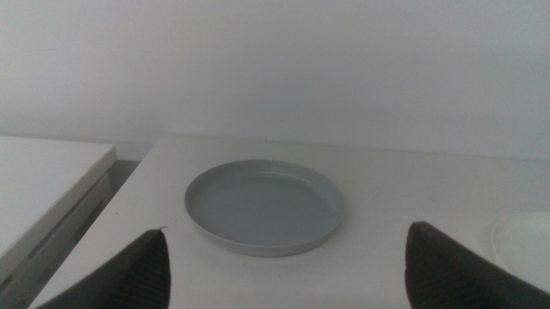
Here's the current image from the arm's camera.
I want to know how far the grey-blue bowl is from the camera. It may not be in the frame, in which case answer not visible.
46.1 cm or so.
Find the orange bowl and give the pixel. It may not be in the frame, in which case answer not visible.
not visible
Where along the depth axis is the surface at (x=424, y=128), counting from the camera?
62.0 cm.
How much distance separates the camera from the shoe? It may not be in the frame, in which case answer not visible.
not visible
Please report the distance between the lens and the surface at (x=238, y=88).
Maybe 60.4 cm.
